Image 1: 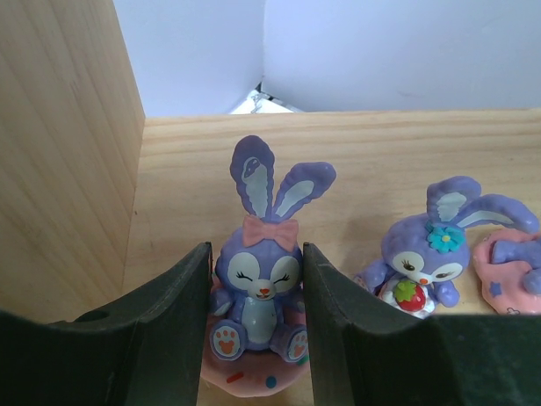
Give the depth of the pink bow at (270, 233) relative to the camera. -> 12.9 centimetres
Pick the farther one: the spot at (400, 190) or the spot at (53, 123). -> the spot at (400, 190)
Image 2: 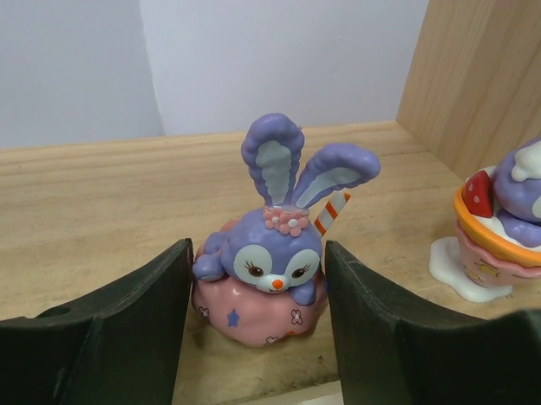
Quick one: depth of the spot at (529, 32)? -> 17.4 centimetres
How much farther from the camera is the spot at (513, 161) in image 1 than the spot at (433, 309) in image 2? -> 17.9 centimetres
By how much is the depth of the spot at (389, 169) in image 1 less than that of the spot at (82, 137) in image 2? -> 26.8 centimetres
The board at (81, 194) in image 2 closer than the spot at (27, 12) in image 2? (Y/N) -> Y
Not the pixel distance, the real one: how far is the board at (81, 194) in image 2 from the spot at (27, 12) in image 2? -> 33.8 centimetres
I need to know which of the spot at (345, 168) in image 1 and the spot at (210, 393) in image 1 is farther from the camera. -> the spot at (345, 168) in image 1
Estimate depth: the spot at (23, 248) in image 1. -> 9.6 centimetres
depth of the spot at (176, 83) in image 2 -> 57.0 centimetres
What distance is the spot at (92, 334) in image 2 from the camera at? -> 6.3 centimetres
